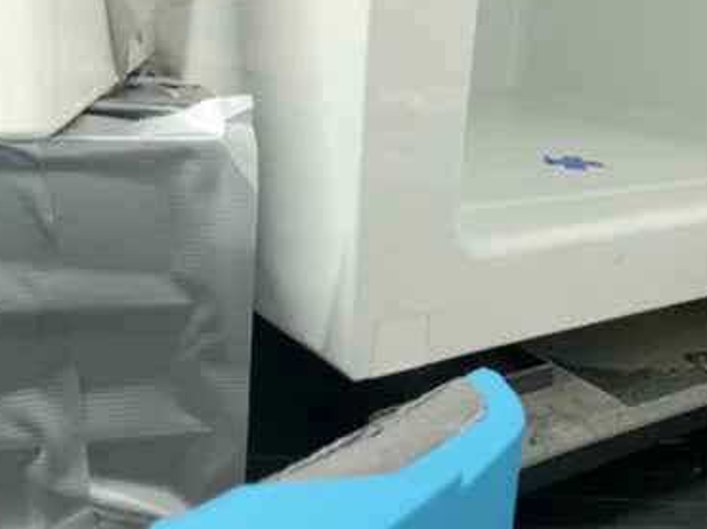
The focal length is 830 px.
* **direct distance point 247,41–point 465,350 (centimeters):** 11.6
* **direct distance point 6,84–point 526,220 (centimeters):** 16.4
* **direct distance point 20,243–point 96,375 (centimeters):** 3.8
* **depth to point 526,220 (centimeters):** 27.9
